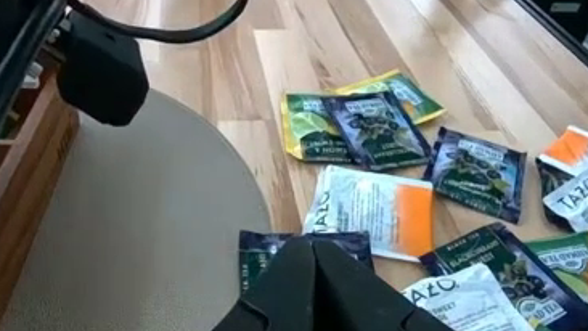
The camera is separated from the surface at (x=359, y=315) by 72mm.
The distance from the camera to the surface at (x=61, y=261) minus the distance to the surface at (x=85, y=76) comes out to 56mm.
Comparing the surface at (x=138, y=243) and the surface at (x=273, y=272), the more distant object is the surface at (x=138, y=243).
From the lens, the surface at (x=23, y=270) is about 272mm away.
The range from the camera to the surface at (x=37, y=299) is 260mm.
